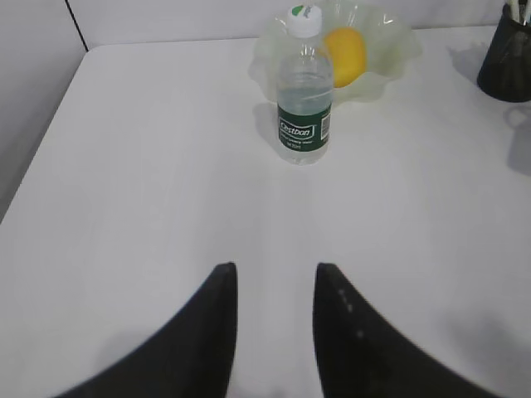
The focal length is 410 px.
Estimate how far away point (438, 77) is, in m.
0.57
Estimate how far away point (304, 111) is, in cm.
41.6
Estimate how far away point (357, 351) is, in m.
0.07
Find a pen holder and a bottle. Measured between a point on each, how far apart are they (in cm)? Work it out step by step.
Pen holder: at (504, 78), depth ~ 51.4 cm
Bottle: at (304, 72), depth ~ 39.3 cm
Offset across the image ~ 26.1 cm
Depth offset = 51.4 - 39.3 = 12.1 cm
Straight-line distance = sqrt(offset across the image**2 + depth offset**2) = sqrt(26.1**2 + 12.1**2) = 28.8 cm
